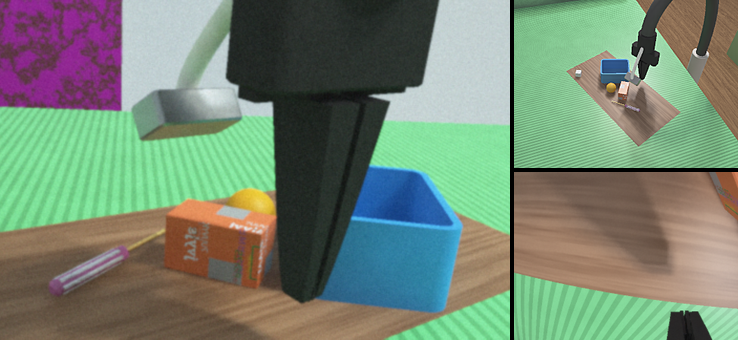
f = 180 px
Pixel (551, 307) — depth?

183 mm.

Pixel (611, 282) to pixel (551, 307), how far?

85 mm.

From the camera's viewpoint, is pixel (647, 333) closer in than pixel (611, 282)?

No.

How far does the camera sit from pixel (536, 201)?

124 mm.

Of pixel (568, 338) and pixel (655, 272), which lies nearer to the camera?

Pixel (655, 272).

